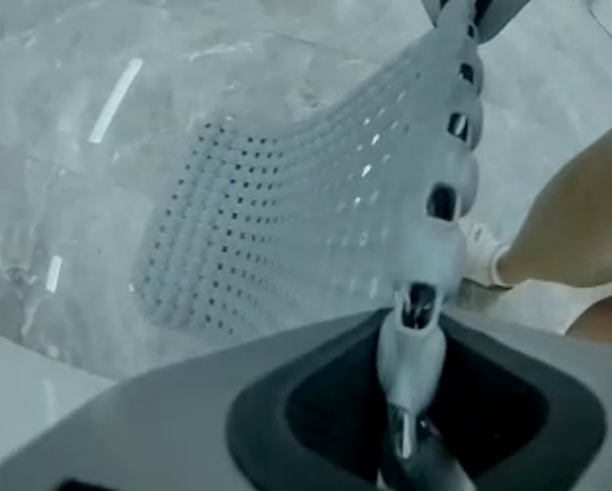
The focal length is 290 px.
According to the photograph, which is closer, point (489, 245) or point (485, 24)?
point (485, 24)

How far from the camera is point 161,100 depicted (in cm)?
53.6

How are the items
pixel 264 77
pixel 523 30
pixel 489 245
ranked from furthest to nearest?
pixel 523 30
pixel 264 77
pixel 489 245

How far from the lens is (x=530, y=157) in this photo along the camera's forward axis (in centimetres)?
58.2

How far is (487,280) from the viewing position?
1.634 ft

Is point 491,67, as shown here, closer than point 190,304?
No

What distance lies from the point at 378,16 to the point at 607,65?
3.778ft

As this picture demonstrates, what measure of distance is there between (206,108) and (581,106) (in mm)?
1131

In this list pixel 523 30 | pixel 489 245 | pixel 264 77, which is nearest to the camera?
pixel 489 245

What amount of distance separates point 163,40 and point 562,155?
106.3cm

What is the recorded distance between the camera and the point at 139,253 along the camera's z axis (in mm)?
509

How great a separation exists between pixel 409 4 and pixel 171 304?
0.894m

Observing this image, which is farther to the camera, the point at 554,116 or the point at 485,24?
the point at 554,116

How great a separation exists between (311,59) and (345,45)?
93 millimetres

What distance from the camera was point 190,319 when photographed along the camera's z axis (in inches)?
19.46

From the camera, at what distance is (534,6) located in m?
0.671

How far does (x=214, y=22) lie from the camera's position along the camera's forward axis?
560mm

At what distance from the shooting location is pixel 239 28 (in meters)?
0.562

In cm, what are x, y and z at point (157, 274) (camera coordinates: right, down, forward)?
(-24.1, 5.3, 50.1)

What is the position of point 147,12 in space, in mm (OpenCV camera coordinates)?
(-408, -491, 553)

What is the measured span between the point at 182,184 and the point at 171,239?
0.308 feet

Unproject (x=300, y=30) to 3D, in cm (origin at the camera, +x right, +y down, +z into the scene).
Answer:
(-4.3, -47.6, 57.1)

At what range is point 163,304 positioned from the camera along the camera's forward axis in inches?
19.55
